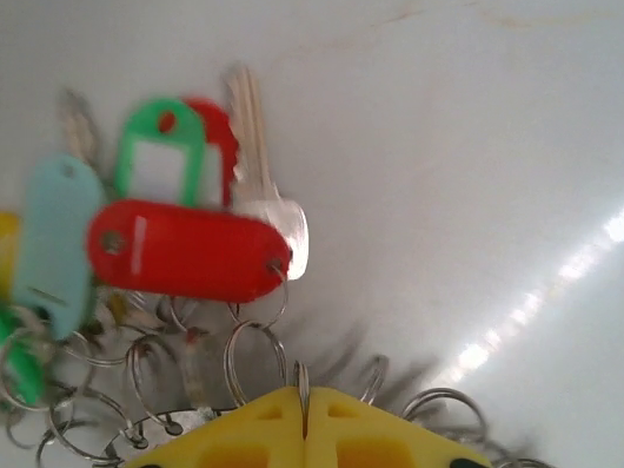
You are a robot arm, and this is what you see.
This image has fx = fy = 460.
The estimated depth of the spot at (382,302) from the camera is 12.5 centimetres.
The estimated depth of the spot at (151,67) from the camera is 11.6 centimetres.
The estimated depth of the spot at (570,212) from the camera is 12.3 centimetres.
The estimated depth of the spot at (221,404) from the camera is 12.7 centimetres.
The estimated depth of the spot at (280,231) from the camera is 12.0 centimetres.
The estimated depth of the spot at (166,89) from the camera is 11.7 centimetres.
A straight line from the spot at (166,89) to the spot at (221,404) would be 8.5 centimetres long.
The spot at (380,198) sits 12.1 centimetres from the camera.
